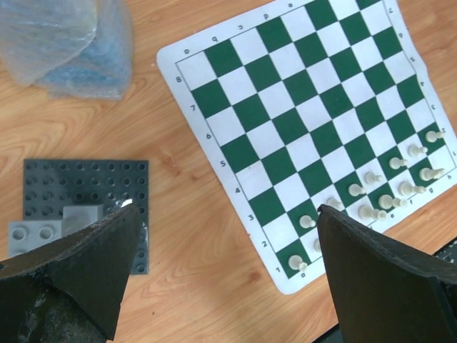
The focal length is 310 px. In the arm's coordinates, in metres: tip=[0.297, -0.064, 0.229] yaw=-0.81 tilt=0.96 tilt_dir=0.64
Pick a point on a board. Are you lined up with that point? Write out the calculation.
Board: pixel (302, 107)
Spot straight below the gripper: (197, 199)
Gap right in the picture: about 0.131 m
Gap up in the picture: about 0.118 m
Picture right, in the arm's axes = (cos(yaw), sin(yaw)) = (cos(-0.81), sin(-0.81)) = (0.689, -0.724)
Picture up, in the arm's axes = (-sin(yaw), cos(yaw)) = (0.724, 0.689)
Move = gap right * picture right + gap up * picture up = 0.131 * (0.689, -0.724) + 0.118 * (0.724, 0.689) = (0.176, -0.014) m
Goal = tip + move = (0.297, -0.064) + (0.176, -0.014) = (0.473, -0.078) m
Distance to move = sqrt(0.176^2 + (-0.014)^2) = 0.177 m
Lined up (within 0.02 m)? 0.177 >= 0.02, so no
